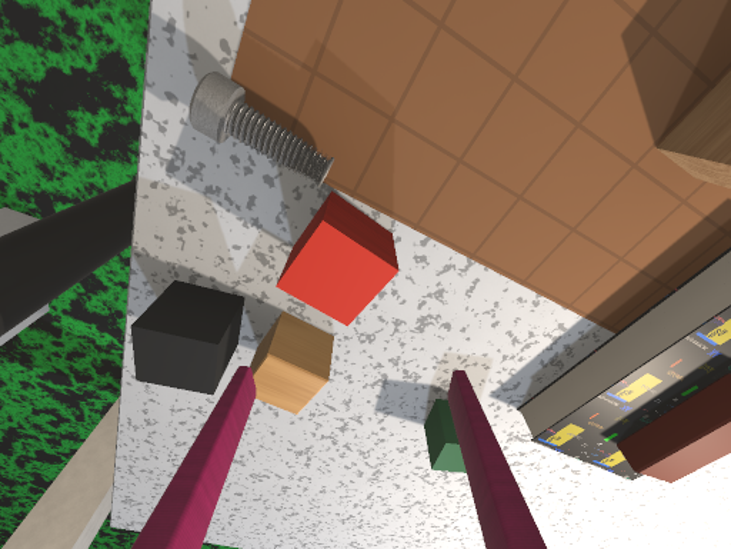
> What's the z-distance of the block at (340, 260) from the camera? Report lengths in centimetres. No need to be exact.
approx. 14 centimetres
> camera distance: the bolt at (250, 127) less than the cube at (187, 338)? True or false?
true
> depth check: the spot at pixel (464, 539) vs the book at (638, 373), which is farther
the spot at pixel (464, 539)
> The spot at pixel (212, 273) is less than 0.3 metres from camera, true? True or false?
true
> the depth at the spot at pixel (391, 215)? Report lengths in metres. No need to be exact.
approx. 0.17 metres
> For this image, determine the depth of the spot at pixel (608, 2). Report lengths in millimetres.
approx. 124 millimetres
